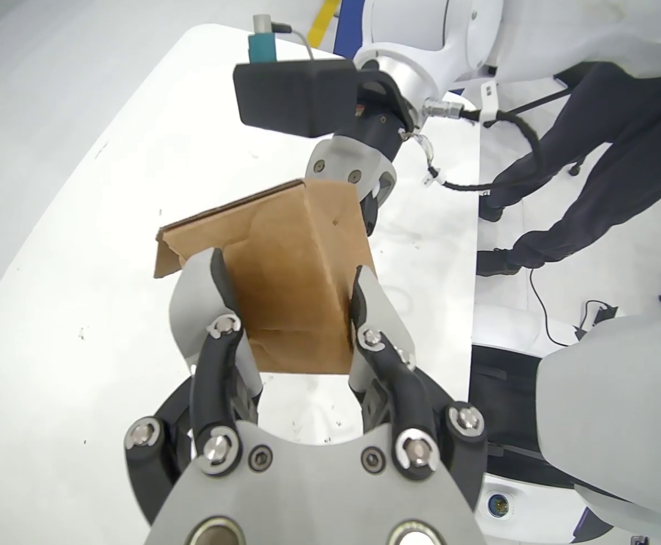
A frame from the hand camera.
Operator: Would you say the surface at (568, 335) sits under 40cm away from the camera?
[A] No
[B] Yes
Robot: A
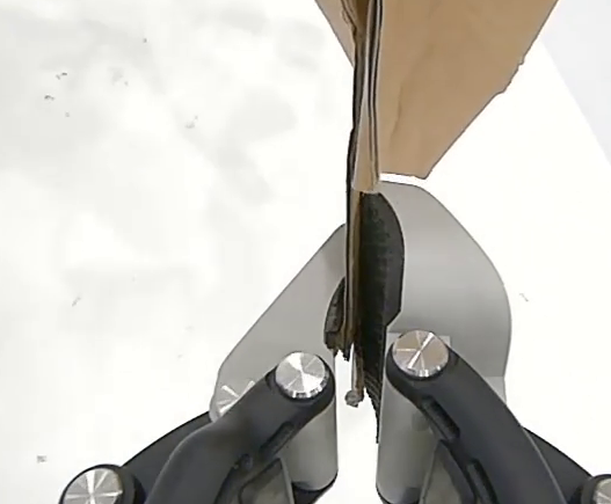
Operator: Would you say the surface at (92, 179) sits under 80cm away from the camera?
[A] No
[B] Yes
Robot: B
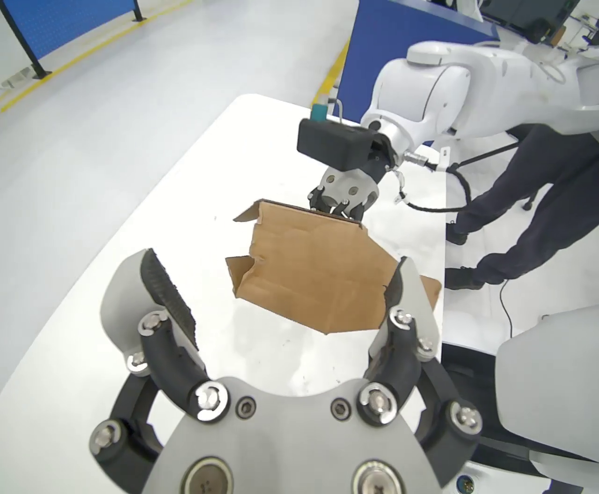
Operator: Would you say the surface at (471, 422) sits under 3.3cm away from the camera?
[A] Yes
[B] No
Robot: B
